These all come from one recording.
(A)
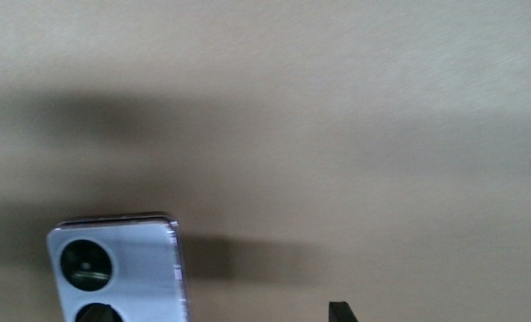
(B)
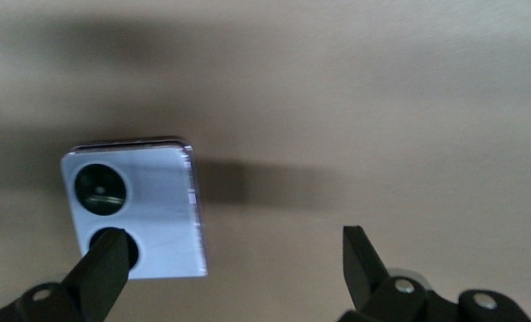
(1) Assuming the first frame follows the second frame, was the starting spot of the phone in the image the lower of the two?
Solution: no
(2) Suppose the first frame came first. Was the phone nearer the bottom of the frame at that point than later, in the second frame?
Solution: yes
